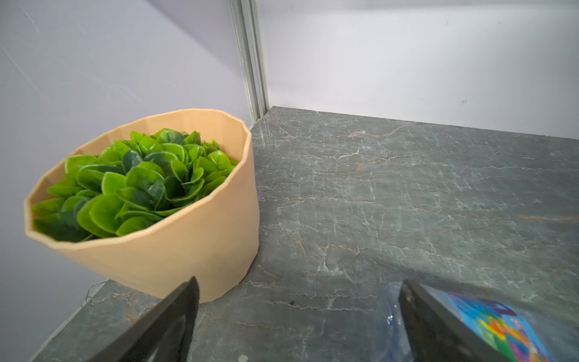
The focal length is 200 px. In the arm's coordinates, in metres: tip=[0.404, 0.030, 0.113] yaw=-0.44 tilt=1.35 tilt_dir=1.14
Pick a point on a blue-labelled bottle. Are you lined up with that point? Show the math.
Blue-labelled bottle: at (501, 323)
Spot straight below the gripper: (297, 355)
Gap right in the image ≈ 0.125 m
Gap up in the image ≈ 0.000 m
Image right, in the arm's axes = (cos(yaw), sin(yaw)) = (cos(-0.44), sin(-0.44)) = (0.905, -0.426)
Image up, in the arm's axes = (-sin(yaw), cos(yaw)) = (0.426, 0.905)
Move = gap right · image right + gap up · image up = 0.125 · (0.905, -0.426) + 0.000 · (0.426, 0.905) = (0.113, -0.053) m
Target = tip + move = (0.404, 0.030) + (0.113, -0.053) = (0.517, -0.023) m
Length of the move = √(0.113² + (-0.053)²) = 0.125 m
Lined up (within 0.02 m)? 0.125 ≥ 0.02, so no
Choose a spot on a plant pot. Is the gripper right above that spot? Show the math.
Plant pot: at (188, 250)
Spot straight below the gripper: (297, 355)
Gap right in the image ≈ -0.060 m
Gap up in the image ≈ 0.027 m
Image right, in the arm's axes = (cos(yaw), sin(yaw)) = (cos(-0.44), sin(-0.44)) = (0.905, -0.426)
Image up, in the arm's axes = (-sin(yaw), cos(yaw)) = (0.426, 0.905)
Move = gap right · image right + gap up · image up = -0.060 · (0.905, -0.426) + 0.027 · (0.426, 0.905) = (-0.043, 0.050) m
Target = tip + move = (0.404, 0.030) + (-0.043, 0.050) = (0.361, 0.080) m
Length of the move = √((-0.043)² + 0.050²) = 0.066 m
Lined up (within 0.02 m)? 0.066 ≥ 0.02, so no
